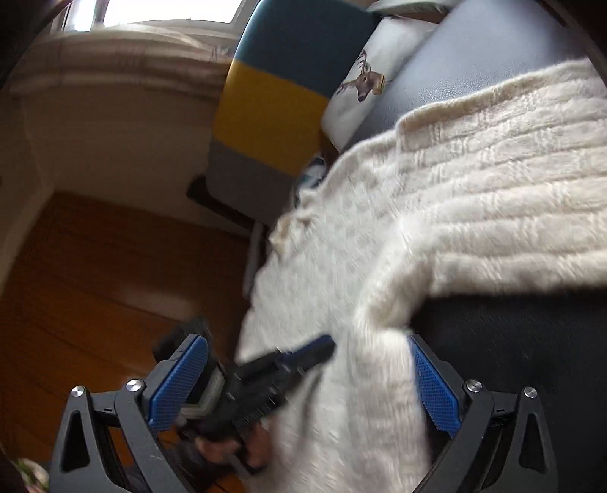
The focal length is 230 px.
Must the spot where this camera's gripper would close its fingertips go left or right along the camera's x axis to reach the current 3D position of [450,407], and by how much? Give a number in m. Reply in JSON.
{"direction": "right", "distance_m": 0.052}

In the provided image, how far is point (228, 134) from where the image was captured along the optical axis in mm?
893

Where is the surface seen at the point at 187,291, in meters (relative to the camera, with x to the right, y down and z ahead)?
(-0.738, 0.183, 1.396)

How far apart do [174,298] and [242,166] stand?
3.020 ft

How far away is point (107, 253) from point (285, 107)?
152.4cm

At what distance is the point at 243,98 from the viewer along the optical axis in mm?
736

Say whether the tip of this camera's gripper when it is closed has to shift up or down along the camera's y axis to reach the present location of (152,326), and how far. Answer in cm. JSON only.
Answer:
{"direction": "down", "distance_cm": 34.8}

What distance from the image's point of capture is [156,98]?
88.1 cm

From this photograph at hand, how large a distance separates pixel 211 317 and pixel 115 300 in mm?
677

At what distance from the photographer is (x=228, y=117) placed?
2.693 ft

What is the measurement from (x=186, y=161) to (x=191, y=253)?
652 mm

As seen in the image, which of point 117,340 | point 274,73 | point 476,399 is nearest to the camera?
point 476,399

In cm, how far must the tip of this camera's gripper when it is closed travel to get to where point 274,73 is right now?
90.2

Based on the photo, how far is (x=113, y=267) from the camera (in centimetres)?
123.5

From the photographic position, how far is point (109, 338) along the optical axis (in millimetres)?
994

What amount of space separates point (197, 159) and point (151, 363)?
127.2 cm

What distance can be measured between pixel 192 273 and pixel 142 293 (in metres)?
0.39

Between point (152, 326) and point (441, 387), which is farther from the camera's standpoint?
point (152, 326)

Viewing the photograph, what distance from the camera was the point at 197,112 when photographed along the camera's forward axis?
98.1 cm

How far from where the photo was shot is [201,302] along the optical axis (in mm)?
1394

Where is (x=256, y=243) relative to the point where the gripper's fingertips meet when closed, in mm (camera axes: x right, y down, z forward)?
(-221, -134, 1031)

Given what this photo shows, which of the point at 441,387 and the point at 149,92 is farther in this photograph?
the point at 149,92

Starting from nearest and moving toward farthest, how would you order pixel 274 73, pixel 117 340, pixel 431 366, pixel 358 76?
pixel 431 366 < pixel 358 76 < pixel 274 73 < pixel 117 340

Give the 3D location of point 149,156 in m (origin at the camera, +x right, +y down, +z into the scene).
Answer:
(-1.033, -0.730, 1.228)

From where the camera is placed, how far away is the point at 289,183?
109.9 cm

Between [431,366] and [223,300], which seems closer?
[431,366]

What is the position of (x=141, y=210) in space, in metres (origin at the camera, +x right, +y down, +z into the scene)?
(-1.328, -0.440, 1.581)
